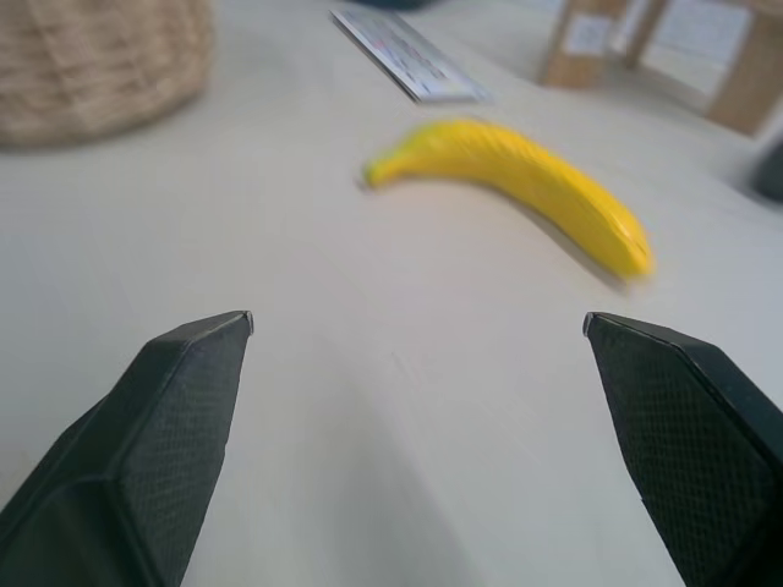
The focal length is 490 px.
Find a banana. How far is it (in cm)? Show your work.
Location: (466, 149)
Edges: (401, 144), (642, 231)
Size in the image = sqrt((642 - 401)^2 + (231 - 144)^2) = 256 px
Real size ≈ 13.3 cm
Distance from the camera = focal length * real size / size in the image = 490 * 13.3 / 256 = 25.5 cm
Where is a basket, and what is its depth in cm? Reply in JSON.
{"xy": [91, 67], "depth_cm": 23.2}
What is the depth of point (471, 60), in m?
0.454
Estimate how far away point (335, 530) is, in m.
0.140
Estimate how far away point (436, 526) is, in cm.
14.5
